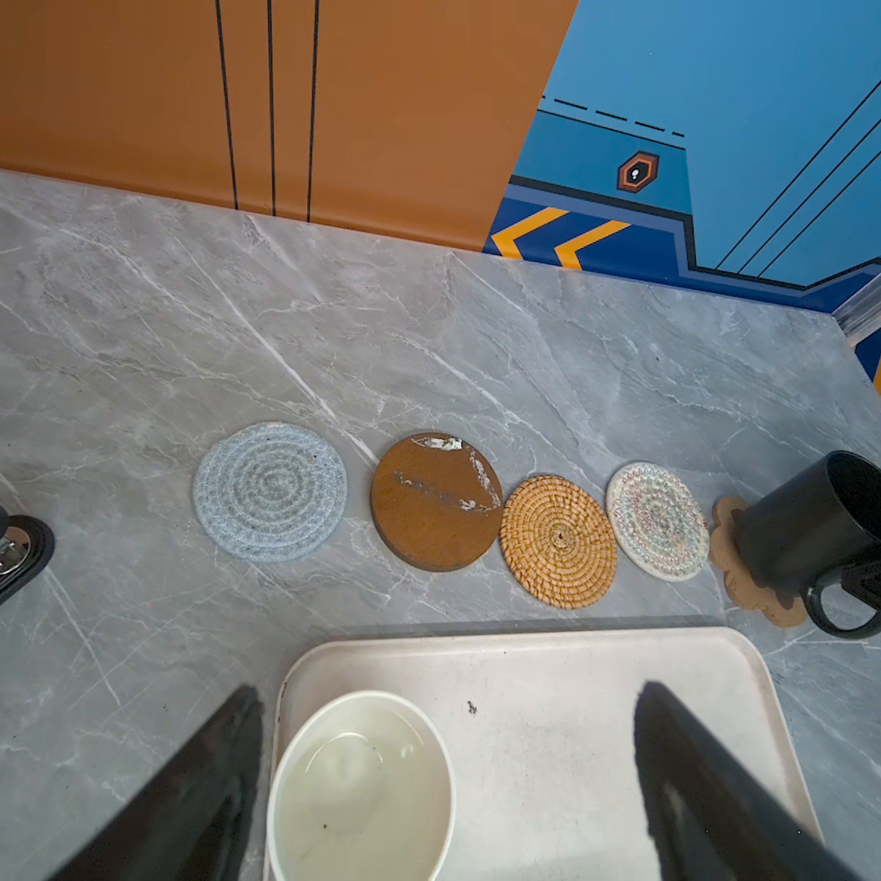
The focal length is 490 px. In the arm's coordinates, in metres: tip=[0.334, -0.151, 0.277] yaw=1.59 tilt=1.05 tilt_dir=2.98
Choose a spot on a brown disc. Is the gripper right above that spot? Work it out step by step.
Brown disc: at (434, 504)
Where the gripper would land: (323, 751)
Gap right in the image ≈ 0.066 m
Gap up in the image ≈ 0.157 m
Image right, in the arm's axes = (cos(yaw), sin(yaw)) = (cos(1.59), sin(1.59)) = (-0.019, 1.000)
Image up, in the arm's axes = (-sin(yaw), cos(yaw)) = (-1.000, -0.019)
Move = gap right × image right + gap up × image up = 0.066 × (-0.019, 1.000) + 0.157 × (-1.000, -0.019) = (-0.158, 0.063) m
Goal = tip + move = (0.334, -0.151) + (-0.158, 0.063) = (0.176, -0.088) m
Distance to move = √((-0.158)² + 0.063²) = 0.170 m
Lined up (within 0.02 m)? 0.170 ≥ 0.02, so no
